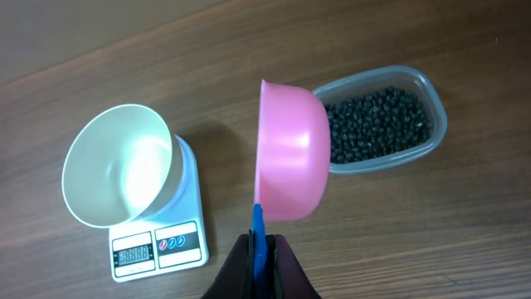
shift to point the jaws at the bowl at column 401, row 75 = 171 millimeters right and 15 millimeters up
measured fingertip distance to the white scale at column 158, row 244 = 347 millimeters
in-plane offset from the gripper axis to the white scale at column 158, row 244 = 154 millimeters left and 217 millimeters down
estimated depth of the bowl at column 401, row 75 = 335 millimeters
